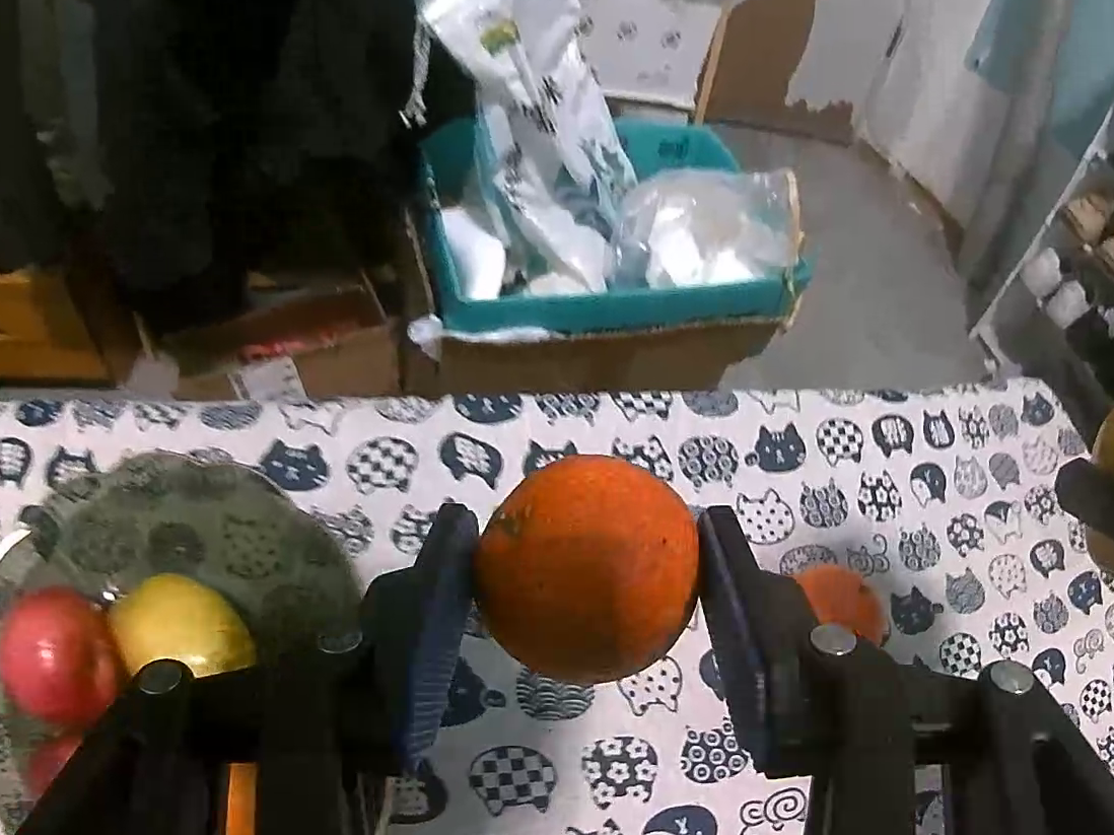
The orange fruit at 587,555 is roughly 4.1 centimeters across.
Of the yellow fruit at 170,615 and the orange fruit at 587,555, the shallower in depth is the orange fruit.
